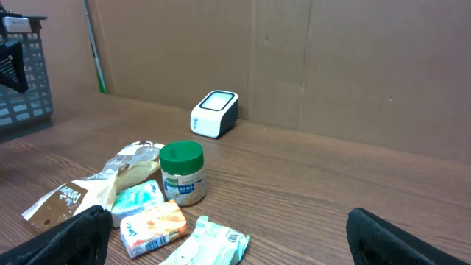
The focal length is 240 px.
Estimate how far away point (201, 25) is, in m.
0.674
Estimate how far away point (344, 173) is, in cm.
45.4
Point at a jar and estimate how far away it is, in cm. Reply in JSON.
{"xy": [182, 159], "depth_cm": 34.3}
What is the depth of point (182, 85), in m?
0.791
